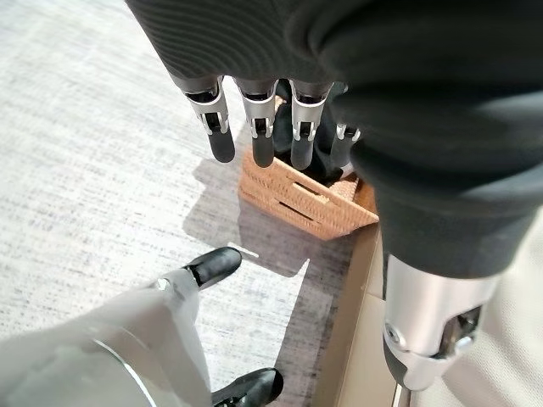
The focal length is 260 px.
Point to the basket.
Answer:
(298, 202)

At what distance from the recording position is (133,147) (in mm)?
609

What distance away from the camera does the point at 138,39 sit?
0.67 metres

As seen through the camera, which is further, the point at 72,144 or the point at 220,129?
the point at 72,144

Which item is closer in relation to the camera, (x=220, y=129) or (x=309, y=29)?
(x=309, y=29)

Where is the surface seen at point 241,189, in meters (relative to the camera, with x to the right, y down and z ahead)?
(-0.084, -0.066, 0.610)

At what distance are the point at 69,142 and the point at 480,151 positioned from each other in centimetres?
73.5

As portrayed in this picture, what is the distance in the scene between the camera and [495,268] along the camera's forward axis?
0.06 metres

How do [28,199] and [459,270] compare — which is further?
[28,199]

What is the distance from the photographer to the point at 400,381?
88 millimetres

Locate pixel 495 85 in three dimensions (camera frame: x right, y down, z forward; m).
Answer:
(0.035, -0.021, 0.042)

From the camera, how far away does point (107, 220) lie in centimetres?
56.1

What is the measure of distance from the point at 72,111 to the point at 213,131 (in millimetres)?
629

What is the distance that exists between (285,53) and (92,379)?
0.615 feet

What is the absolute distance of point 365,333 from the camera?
16.92 inches

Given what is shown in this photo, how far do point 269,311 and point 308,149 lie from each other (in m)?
0.51

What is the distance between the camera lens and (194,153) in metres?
0.65

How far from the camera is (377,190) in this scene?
0.207 ft
